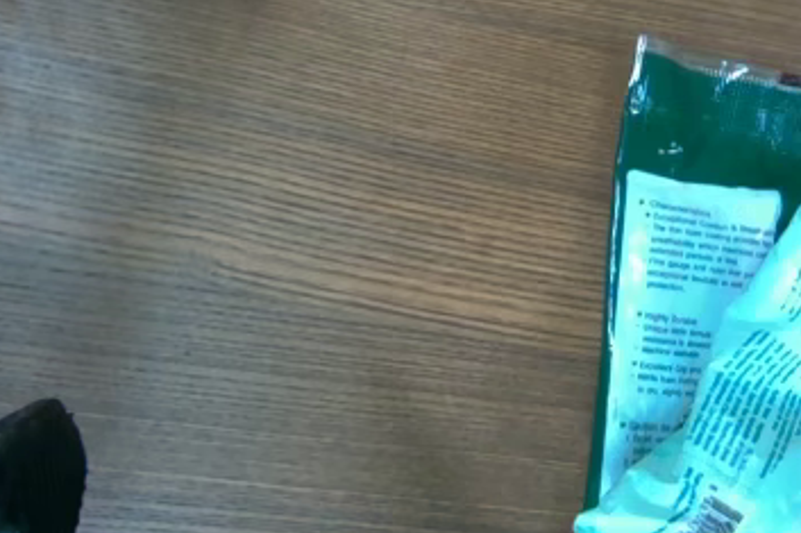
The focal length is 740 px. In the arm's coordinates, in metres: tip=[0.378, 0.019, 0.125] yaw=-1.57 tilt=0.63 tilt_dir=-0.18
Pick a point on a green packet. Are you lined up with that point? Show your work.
Green packet: at (745, 134)
Going straight down, the gripper lands at: (405, 359)
Error right in the image ≈ 0.113 m
Error up in the image ≈ 0.075 m
Image right, in the arm's axes = (cos(yaw), sin(yaw)) = (cos(-1.57), sin(-1.57)) = (0.001, -1.000)
Image up, in the arm's axes = (-sin(yaw), cos(yaw)) = (1.000, 0.001)
Move = error right × image right + error up × image up = 0.113 × (0.001, -1.000) + 0.075 × (1.000, 0.001) = (0.075, -0.113) m
New position = tip + move = (0.378, 0.019) + (0.075, -0.113) = (0.453, -0.094) m
Length of the move = √(0.075² + (-0.113)²) = 0.136 m
Lined up (within 0.02 m)? 0.136 ≥ 0.02, so no
